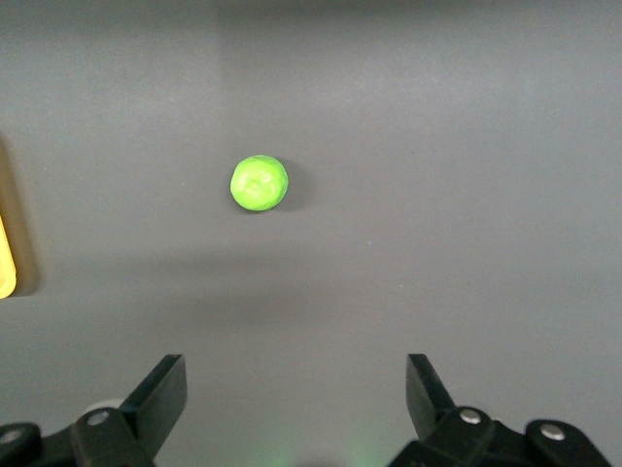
| the surface at [376, 222] camera distance (inches) | 22.2 |
| sensor-to-surface at [492, 39] distance (inches) | 19.7 |
| distance from the surface at [16, 144] to the surface at [492, 39] (inches) | 27.1 |
| lens-to-surface at [141, 372] distance (inches) | 24.9 |
| the surface at [376, 52] camera range (inches) | 20.0 |
| 3D distance between the surface at [141, 372] and the surface at [156, 119] (inches) | 16.4 |
